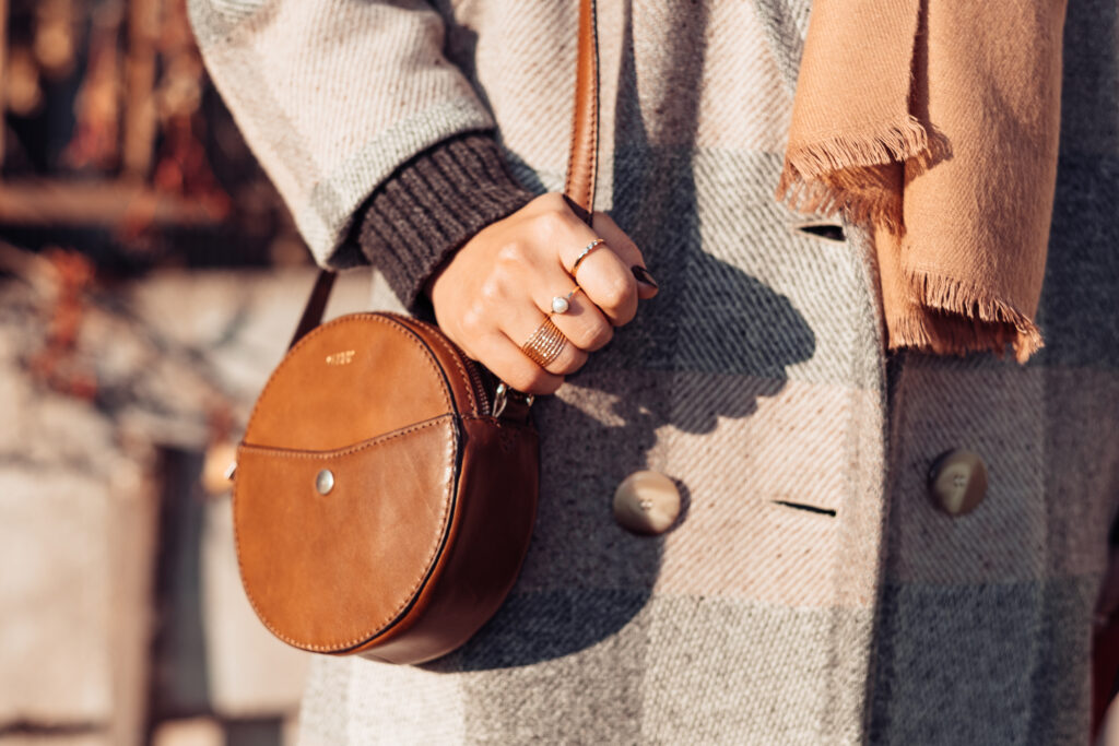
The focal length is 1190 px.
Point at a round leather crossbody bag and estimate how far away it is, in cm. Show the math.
Pixel: (381, 492)
Opposite edges: (368, 655), (402, 317)
Size in pixels = √((402 − 368)² + (655 − 317)²) = 340 px
True size ≈ 15.7 cm
Depth = focal length × true size / size in pixels = 1190 × 15.7 / 340 = 55.0 cm
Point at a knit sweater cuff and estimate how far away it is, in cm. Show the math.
Pixel: (435, 212)
Opposite edges: (377, 268), (498, 149)
Size in pixels = √((498 − 377)² + (268 − 149)²) = 170 px
True size ≈ 8.1 cm
Depth = focal length × true size / size in pixels = 1190 × 8.1 / 170 = 56.7 cm
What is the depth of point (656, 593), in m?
0.580
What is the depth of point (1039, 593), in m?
0.633
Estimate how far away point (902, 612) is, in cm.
60.5
